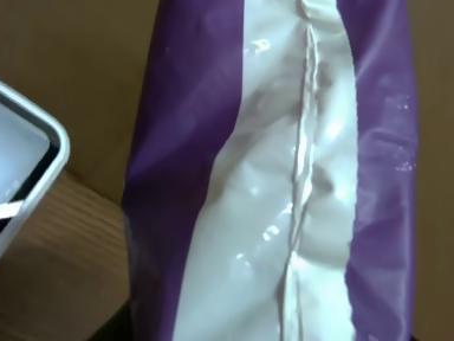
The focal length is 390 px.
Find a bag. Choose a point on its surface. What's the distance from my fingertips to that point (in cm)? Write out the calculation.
Where the fingertips would meet: at (251, 267), depth ≈ 9.5 cm
Bag: at (272, 168), depth ≈ 6.0 cm
Forward = object depth - fingertip depth = 6.0 - 9.5 = -3.5 cm
Right of the fingertips ≈ 0.3 cm
Down from the fingertips ≈ -2.8 cm
Distance = √(forward² + right² + down²) = √((-3.5)² + 0.3² + (-2.8)²) = 4.5 cm
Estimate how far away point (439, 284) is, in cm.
42.3
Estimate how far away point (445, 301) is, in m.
0.437
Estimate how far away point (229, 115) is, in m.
0.067
